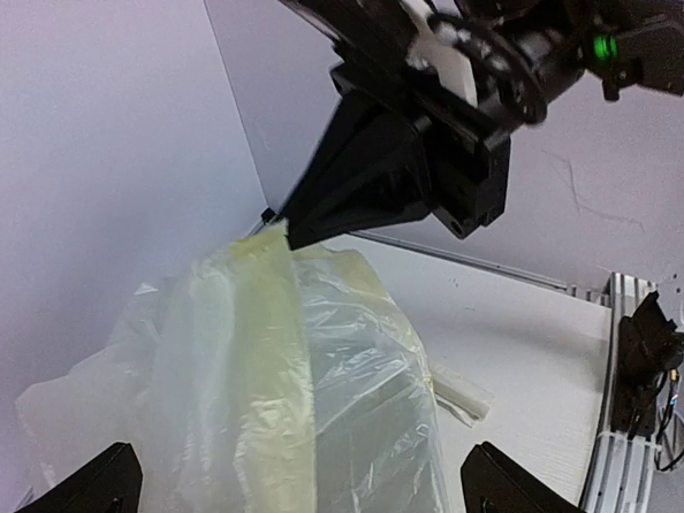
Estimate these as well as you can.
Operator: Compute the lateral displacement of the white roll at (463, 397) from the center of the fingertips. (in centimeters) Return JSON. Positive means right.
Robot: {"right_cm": 21}
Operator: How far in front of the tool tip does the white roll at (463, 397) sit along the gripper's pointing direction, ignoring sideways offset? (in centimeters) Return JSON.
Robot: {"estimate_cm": 29}
